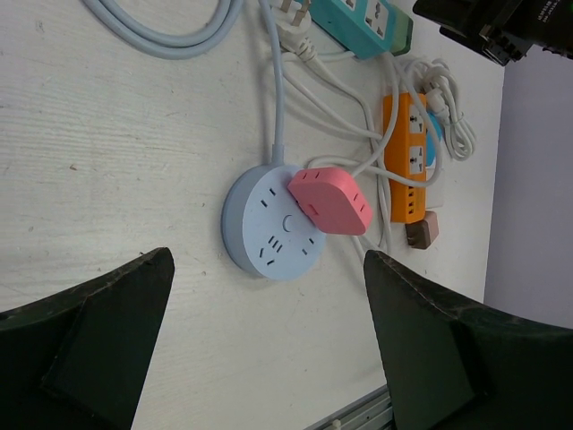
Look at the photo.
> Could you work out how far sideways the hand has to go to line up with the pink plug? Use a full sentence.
The left/right gap between the gripper fingers and the pink plug measures 0.041 metres right.
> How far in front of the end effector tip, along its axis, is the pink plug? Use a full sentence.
The approach depth from the fingertips to the pink plug is about 0.104 metres.
